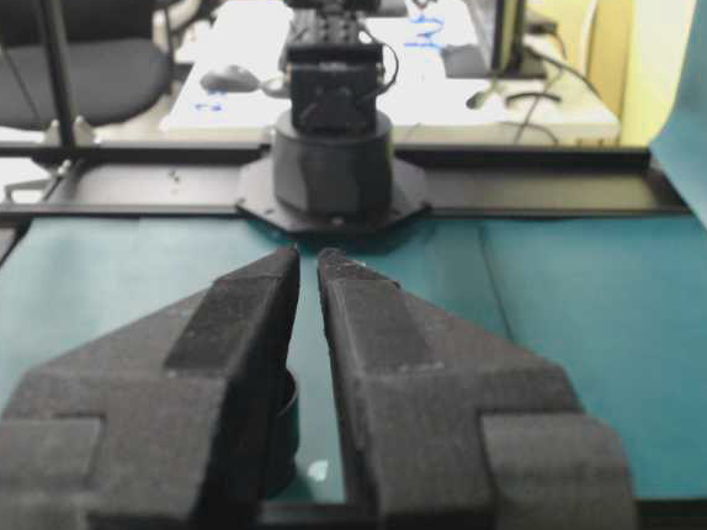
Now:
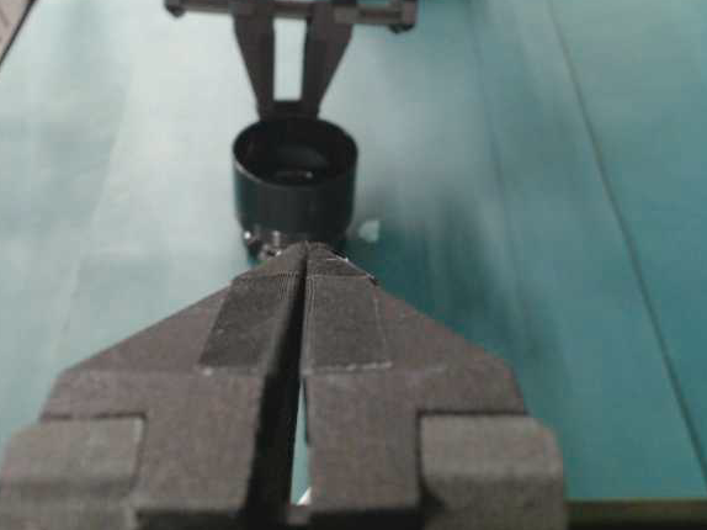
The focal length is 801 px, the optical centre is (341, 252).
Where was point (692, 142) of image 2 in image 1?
[619, 393]
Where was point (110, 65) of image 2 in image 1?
[85, 300]
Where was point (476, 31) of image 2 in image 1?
[423, 287]
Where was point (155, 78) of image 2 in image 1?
[127, 313]
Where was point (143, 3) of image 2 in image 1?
[122, 247]
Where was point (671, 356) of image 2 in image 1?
out of view
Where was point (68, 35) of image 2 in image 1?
[49, 271]
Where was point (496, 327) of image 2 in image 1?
out of view
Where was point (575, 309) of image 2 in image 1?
out of view
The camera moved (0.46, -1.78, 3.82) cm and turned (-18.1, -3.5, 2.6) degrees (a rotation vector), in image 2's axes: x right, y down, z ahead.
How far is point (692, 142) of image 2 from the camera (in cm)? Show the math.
Match in image 1: (619, 393)
Lens distortion: small
Without the rotation = (619, 393) rotated by (18.1, 3.5, -2.6) degrees = (675, 124)
Parallax in y = 124 − 142 = -18 px
Pixels from centre = 124 − 252 = -128 px
Depth = (focal length × move down − pixels from centre × move ahead) ÷ parallax = (801 × (-1.78) − (-128) × 3.82) ÷ (-18) = (-1425.78 − (-488.96)) ÷ (-18) = -936.82 ÷ (-18) = 52.0 cm
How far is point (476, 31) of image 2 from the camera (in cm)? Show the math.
Match in image 1: (423, 287)
Lens distortion: small
Without the rotation = (423, 287) rotated by (18.1, 3.5, -2.6) degrees = (473, 22)
Parallax in y = 22 − 31 = -9 px, too small to triangulate
Estimated depth ≈ 61.9 cm
